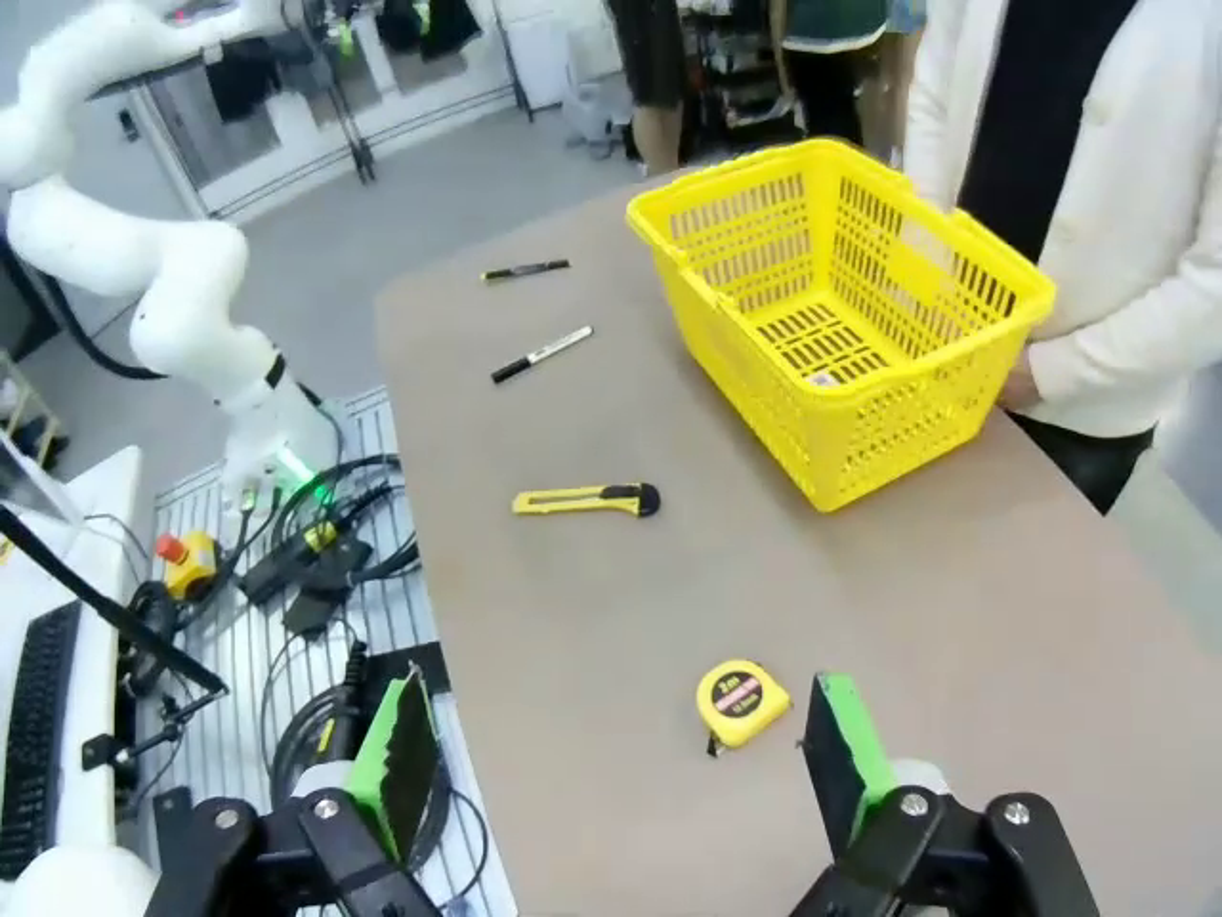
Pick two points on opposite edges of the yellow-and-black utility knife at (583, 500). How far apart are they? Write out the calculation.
Physical span: about 14.5 cm
Edges: (514, 500), (659, 500)
Span in the image = 659 - 514 = 145 px
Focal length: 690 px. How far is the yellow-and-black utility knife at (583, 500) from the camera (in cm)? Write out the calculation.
Depth = focal length * physical span / span in the image = 690 * 14.5 / 145 = 69.0 cm
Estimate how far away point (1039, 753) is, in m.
0.422
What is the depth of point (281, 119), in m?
3.484
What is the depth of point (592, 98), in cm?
342.4
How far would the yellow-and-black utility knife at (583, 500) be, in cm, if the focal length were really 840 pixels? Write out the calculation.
Depth = focal length * physical span / span in the image = 840 * 14.5 / 145 = 84.0 cm
